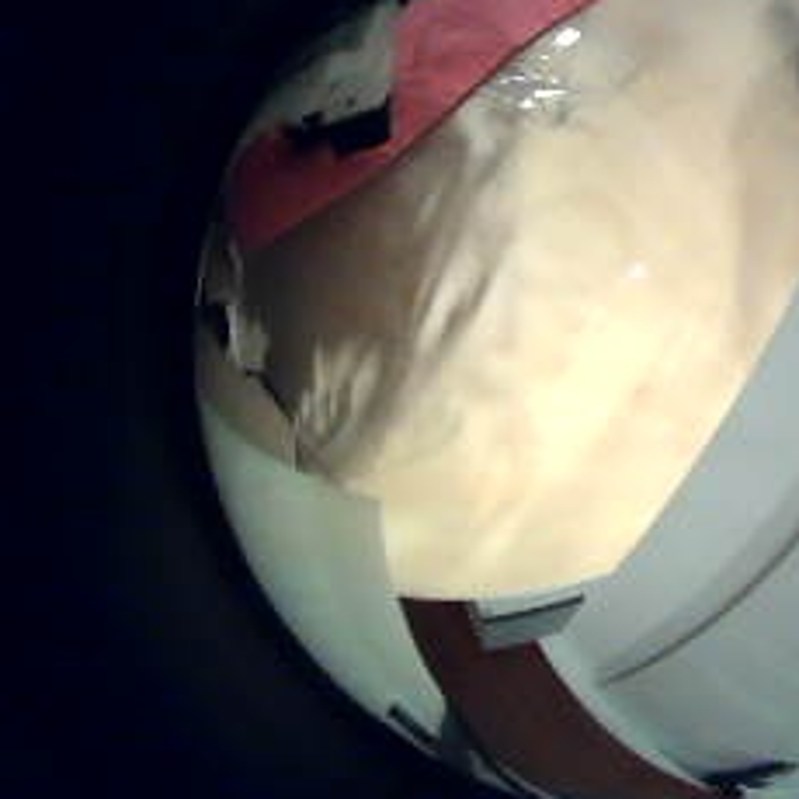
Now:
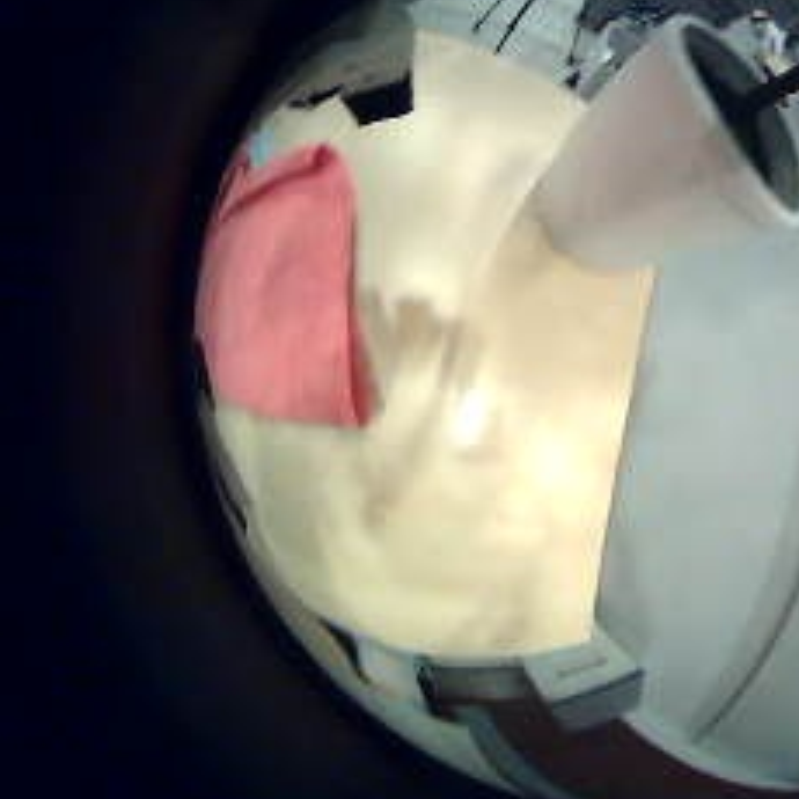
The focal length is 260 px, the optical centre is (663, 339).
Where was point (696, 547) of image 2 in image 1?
[683, 492]
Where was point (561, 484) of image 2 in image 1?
[705, 379]
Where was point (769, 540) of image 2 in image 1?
[763, 508]
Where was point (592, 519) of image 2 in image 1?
[699, 433]
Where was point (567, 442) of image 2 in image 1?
[735, 331]
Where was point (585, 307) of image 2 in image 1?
out of view
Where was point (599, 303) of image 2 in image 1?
out of view
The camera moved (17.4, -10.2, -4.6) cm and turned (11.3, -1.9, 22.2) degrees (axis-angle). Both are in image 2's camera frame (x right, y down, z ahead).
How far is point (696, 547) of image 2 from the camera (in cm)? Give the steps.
In image 1: (683, 492)
Lens distortion: too large to triangulate
Depth by eye ≈ 65.2 cm
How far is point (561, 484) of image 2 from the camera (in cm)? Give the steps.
In image 1: (705, 379)
Lens distortion: too large to triangulate
Depth by eye ≈ 25.3 cm
